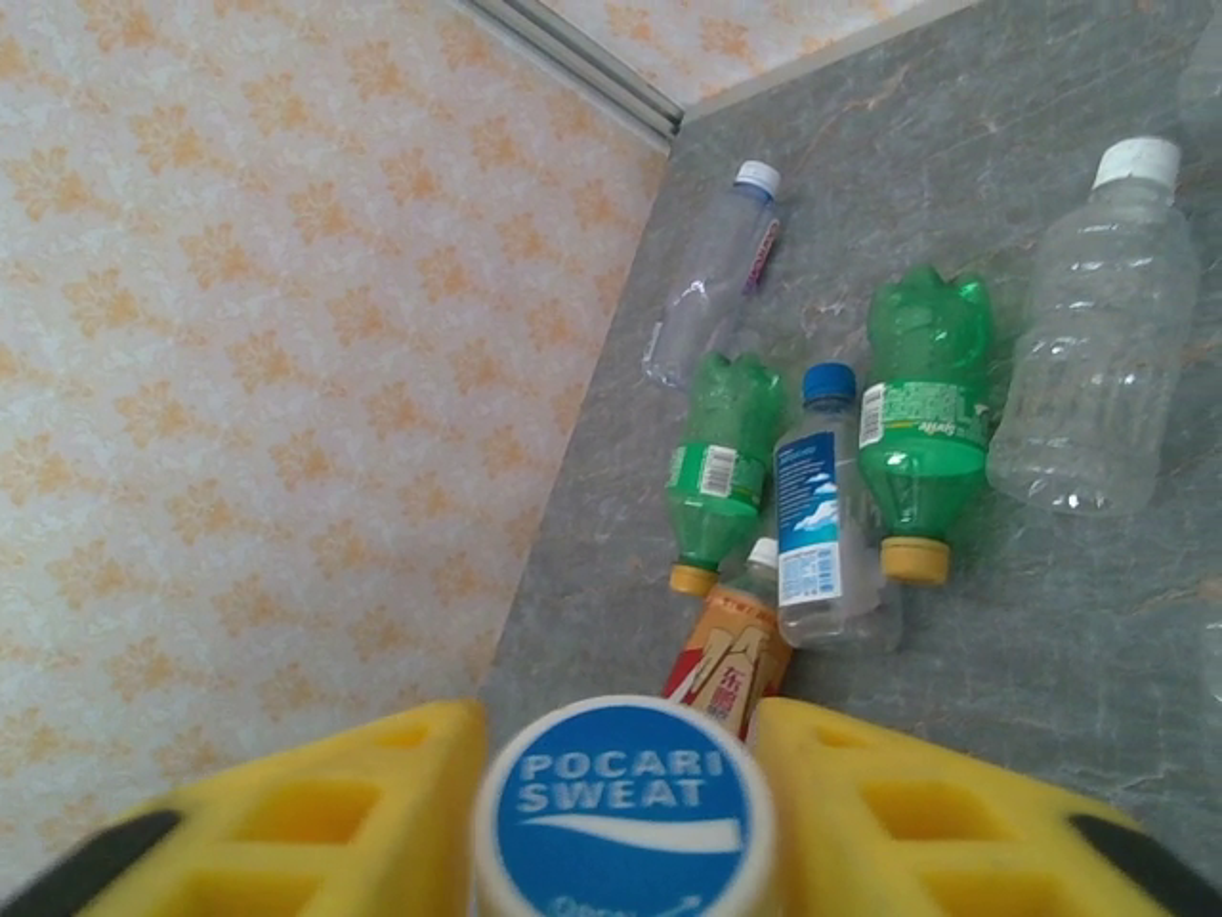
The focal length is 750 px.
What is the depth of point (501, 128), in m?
0.743
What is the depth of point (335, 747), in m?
0.076
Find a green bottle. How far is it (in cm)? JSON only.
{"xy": [930, 323], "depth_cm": 36.8}
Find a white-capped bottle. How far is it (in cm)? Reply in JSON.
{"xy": [732, 239], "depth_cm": 55.9}
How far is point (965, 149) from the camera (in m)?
0.455
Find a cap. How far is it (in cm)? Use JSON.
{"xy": [1142, 157], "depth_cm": 31.9}
